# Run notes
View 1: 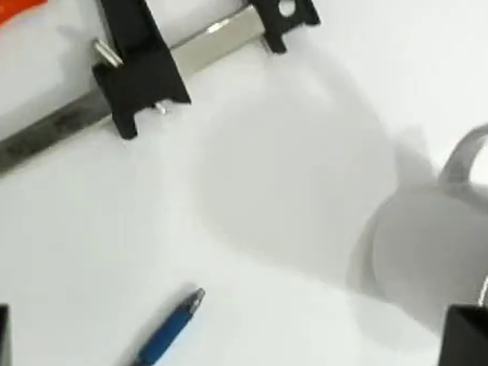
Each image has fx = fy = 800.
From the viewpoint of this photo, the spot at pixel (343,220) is 50 centimetres away.
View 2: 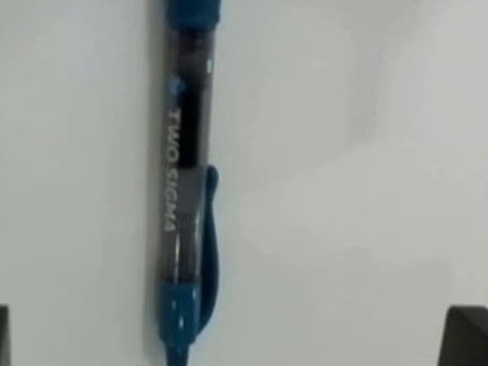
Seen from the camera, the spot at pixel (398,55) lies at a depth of 21 centimetres.
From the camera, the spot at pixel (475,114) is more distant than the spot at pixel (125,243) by 3 centimetres.
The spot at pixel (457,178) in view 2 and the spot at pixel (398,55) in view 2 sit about 4 centimetres from each other.
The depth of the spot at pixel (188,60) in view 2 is 18 centimetres.
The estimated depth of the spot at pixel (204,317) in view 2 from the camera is 21 centimetres.
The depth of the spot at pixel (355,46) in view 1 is 48 centimetres.
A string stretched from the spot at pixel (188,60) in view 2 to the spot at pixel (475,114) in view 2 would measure 8 centimetres.
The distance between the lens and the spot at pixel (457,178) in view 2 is 23 centimetres.
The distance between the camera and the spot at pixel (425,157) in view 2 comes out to 23 centimetres.
